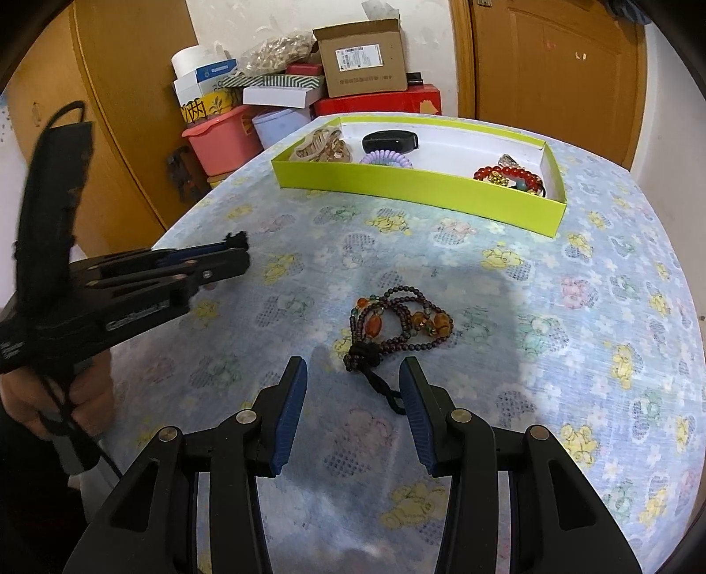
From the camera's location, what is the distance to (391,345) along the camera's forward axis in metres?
0.14

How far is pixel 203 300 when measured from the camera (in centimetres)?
18.8

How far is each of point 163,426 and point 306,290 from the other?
0.13 metres

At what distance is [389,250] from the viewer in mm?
184

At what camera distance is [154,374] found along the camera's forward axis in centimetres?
15.2

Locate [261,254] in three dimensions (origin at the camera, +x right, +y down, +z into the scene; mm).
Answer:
(-72, -33, 207)

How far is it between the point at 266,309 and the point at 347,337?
0.06 m

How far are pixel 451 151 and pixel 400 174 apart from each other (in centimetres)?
12.8

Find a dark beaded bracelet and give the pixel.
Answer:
[399, 325]

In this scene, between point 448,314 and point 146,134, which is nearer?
point 448,314

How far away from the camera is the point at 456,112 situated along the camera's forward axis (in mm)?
778

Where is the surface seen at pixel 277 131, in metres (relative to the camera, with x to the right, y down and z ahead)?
(-0.225, -0.499, 0.694)

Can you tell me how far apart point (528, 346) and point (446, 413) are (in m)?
0.08

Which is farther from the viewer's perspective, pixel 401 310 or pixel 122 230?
pixel 122 230

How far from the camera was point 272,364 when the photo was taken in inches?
5.73

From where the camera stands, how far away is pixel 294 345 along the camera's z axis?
151mm

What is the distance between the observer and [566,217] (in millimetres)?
180

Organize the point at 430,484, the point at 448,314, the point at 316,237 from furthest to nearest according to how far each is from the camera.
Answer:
the point at 316,237 > the point at 448,314 > the point at 430,484
